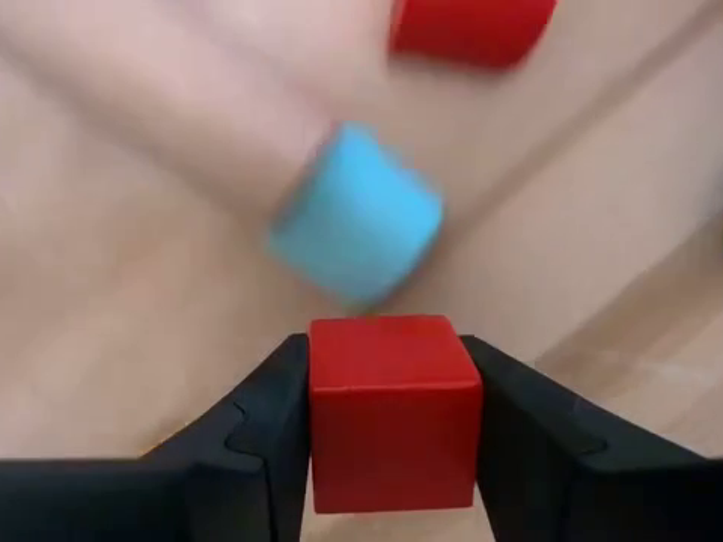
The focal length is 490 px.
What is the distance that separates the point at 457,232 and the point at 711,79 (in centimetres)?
7.3

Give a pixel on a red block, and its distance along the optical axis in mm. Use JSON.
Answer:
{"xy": [473, 27], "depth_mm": 101}

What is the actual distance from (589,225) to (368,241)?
0.208ft

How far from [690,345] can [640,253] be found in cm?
3.5

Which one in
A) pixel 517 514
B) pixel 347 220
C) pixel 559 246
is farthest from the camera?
pixel 559 246

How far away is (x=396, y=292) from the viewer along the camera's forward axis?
0.422ft

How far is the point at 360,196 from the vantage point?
104 mm

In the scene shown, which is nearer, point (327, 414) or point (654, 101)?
point (327, 414)

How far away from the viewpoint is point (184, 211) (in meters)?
0.116

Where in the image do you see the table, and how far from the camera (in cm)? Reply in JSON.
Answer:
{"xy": [27, 226], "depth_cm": 11.2}

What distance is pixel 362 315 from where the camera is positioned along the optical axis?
12.9cm

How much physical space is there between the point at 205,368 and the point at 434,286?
6.4 cm

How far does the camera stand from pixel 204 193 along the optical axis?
11.5cm

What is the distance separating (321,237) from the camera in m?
0.106

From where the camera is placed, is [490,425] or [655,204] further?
[655,204]

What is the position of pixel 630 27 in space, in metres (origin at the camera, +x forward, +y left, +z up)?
(0.119, -0.063, 0.058)

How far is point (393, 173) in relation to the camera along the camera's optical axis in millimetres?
106

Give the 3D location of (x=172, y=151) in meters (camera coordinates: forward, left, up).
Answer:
(0.112, 0.044, 0.028)

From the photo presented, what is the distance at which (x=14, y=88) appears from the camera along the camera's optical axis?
4.09 inches
